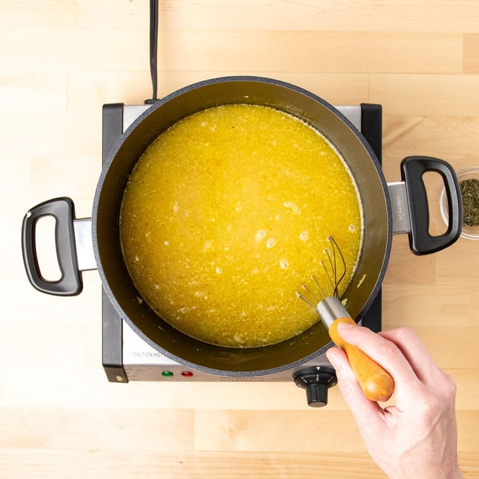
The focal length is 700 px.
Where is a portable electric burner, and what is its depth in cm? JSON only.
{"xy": [160, 366], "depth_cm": 70.0}
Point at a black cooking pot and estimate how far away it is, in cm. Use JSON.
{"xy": [299, 110], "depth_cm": 70.2}
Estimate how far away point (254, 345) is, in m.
0.709
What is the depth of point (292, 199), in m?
0.707
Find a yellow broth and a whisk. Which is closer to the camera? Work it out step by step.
Yellow broth: pixel (237, 223), depth ~ 70.9 cm
Whisk: pixel (340, 314), depth ~ 60.3 cm
Depths: 60.3 < 70.9
Closer: whisk
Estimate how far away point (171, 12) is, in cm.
79.7
